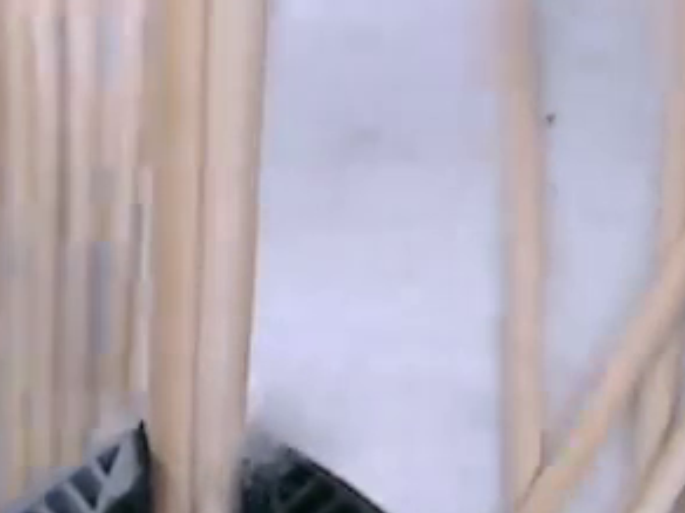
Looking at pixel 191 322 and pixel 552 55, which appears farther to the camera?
pixel 552 55

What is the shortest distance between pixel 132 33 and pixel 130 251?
0.04 m

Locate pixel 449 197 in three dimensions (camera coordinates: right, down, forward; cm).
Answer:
(2.0, -1.1, 20.0)

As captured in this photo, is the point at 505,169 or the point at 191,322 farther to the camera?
the point at 505,169

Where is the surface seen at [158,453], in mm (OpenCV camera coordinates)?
(-22, 24, 128)

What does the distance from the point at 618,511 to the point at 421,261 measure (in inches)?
2.35

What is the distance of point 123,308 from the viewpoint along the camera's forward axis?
20.8 centimetres

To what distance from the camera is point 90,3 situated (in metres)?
0.20

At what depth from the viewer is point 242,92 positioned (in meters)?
0.12

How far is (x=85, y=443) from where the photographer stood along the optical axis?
218 millimetres

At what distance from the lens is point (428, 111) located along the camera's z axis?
0.20m

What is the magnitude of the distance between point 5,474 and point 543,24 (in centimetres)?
14.3

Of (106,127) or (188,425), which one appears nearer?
(188,425)

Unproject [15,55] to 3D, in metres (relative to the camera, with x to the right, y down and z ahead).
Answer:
(-0.063, -0.039, 0.200)

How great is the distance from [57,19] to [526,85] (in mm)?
88

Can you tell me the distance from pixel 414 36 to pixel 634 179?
4.7 cm

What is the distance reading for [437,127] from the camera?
0.20 metres

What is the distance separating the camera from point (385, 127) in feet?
0.65

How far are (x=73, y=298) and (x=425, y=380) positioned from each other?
0.07 meters

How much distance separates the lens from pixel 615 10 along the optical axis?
19.0cm

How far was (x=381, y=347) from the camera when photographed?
20.7 cm
